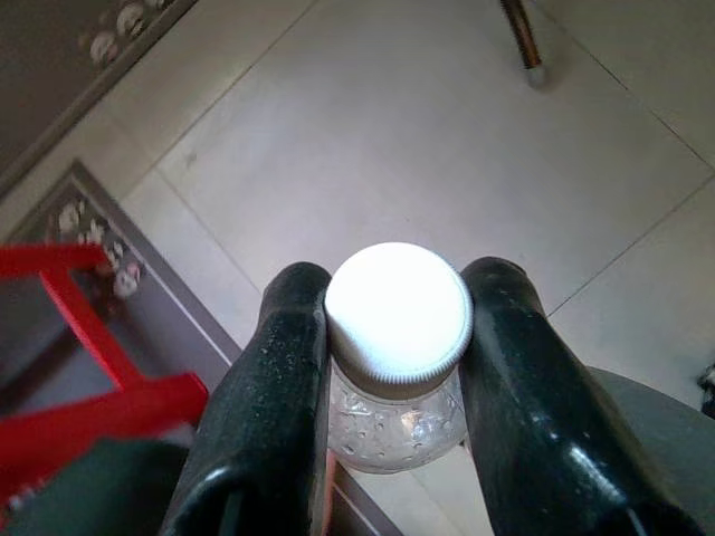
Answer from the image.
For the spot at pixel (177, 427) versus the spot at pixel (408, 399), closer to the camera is the spot at pixel (408, 399).
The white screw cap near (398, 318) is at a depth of 0.08 meters.
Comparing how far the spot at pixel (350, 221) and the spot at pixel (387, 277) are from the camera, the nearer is the spot at pixel (387, 277).
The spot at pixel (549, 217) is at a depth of 0.65 meters.
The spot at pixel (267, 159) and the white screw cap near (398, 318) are 0.69 meters apart.
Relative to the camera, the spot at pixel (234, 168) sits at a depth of 0.74 meters.
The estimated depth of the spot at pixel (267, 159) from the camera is 0.73 meters.
